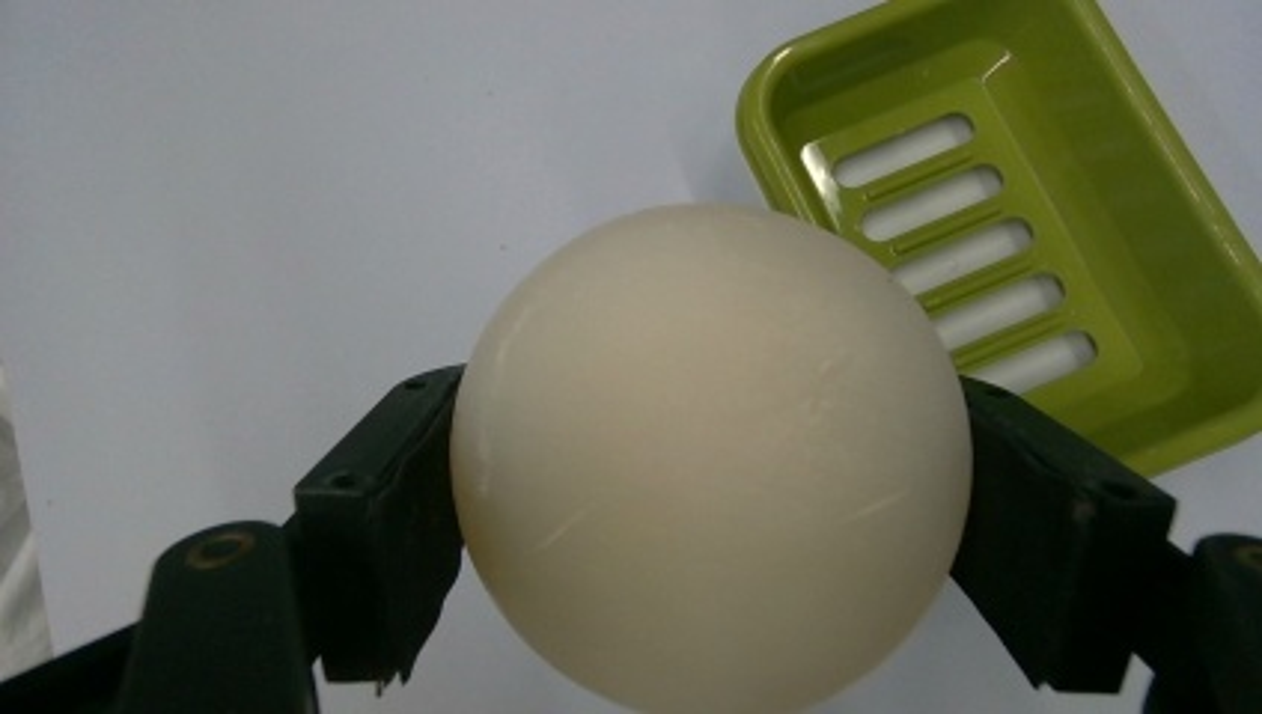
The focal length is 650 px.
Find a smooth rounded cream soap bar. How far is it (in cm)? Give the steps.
Position in the image: (712, 459)
Opposite edges: (453, 459), (968, 459)
Apparent size = 968 - 453 = 515 px
Physical size ~ 6.4 cm
Distance from the camera = focal length * physical size / apparent size = 650 * 6.4 / 515 = 8.1 cm
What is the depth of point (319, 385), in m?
0.193
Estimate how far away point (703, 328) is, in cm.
7.5
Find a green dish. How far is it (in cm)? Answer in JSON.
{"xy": [1049, 185], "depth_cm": 17.5}
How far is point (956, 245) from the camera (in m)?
0.178
